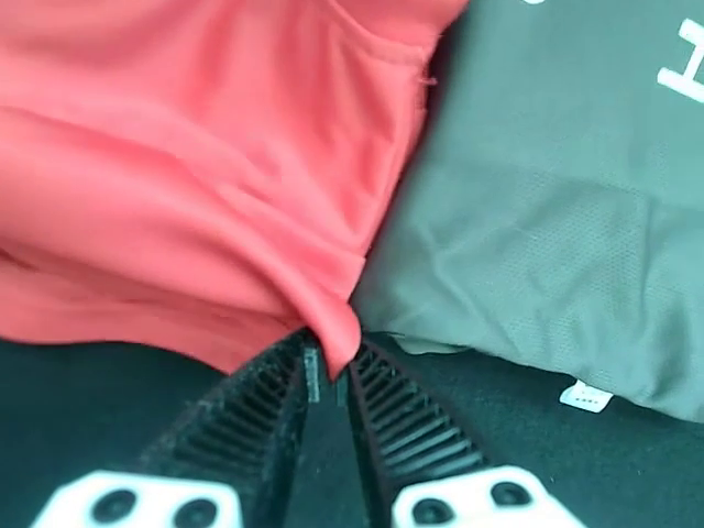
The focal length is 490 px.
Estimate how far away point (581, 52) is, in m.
0.134
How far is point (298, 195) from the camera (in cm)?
13.3
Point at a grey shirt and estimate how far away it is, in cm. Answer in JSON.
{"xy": [550, 220], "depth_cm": 14.1}
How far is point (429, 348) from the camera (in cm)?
14.6
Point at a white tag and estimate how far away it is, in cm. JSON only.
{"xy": [581, 394], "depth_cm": 17.1}
